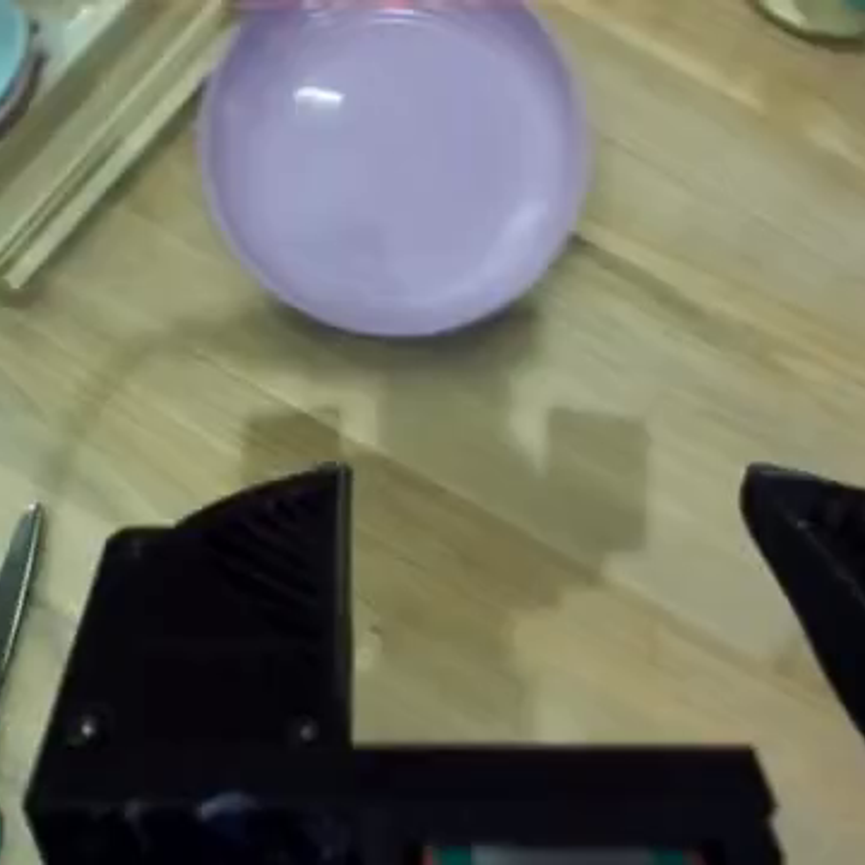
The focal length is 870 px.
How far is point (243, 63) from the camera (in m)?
0.407
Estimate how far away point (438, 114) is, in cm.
42.3
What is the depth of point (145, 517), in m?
0.424
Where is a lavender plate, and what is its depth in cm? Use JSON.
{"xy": [395, 152], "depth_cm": 42.4}
